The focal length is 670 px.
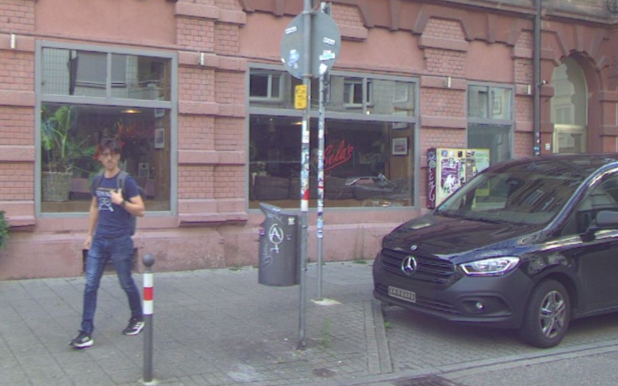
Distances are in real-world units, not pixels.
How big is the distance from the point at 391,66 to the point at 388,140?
1.41 m

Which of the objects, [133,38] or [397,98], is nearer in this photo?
[133,38]

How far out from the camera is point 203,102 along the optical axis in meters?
9.78

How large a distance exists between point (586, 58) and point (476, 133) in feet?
11.4

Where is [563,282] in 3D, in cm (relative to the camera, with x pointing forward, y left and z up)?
(718, -244, -83)

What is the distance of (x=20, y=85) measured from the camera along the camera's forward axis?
8232mm

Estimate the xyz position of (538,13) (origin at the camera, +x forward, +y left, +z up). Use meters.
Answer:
(14.09, -4.42, 3.39)

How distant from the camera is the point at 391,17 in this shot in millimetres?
12073

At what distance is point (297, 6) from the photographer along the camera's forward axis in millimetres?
6058

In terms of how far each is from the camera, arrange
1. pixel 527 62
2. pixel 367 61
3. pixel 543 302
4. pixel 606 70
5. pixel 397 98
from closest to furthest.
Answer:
pixel 543 302 → pixel 367 61 → pixel 397 98 → pixel 527 62 → pixel 606 70

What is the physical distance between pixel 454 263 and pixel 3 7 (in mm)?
6214

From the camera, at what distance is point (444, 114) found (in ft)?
42.0

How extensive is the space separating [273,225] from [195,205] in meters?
4.01

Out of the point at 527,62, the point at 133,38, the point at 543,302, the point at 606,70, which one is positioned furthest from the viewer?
the point at 606,70

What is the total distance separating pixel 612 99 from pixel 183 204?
11495mm

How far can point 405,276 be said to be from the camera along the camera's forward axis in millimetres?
6974

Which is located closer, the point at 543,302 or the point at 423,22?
the point at 543,302

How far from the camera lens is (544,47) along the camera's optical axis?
14.1 m

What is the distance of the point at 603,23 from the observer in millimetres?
15156

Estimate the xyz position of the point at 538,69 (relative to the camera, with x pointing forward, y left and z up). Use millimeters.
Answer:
(14145, -4418, 2361)

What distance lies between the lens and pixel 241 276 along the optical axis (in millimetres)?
8934

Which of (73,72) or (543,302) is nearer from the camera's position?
(543,302)

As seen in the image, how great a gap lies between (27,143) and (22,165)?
0.30 metres
